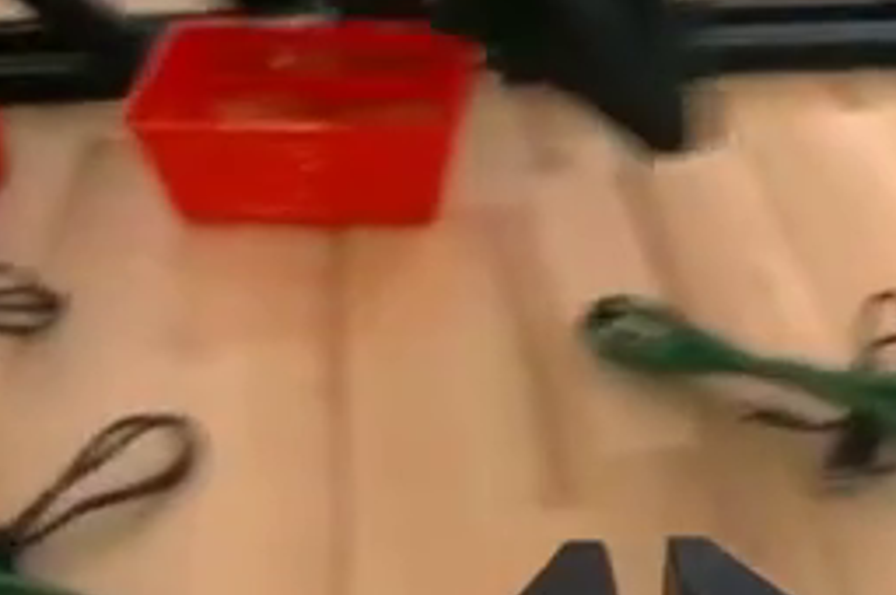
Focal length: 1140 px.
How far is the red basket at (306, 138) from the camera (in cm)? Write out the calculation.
Physical span ≈ 14.3 cm
Edge pixels: (127, 124), (460, 124)
Apparent span = 460 − 127 = 333 px
Depth = focal length × physical span ÷ apparent span = 1140 × 14.3 ÷ 333 = 49.0 cm
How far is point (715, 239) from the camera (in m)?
0.533
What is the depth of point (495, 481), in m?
0.410
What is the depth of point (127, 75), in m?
0.615
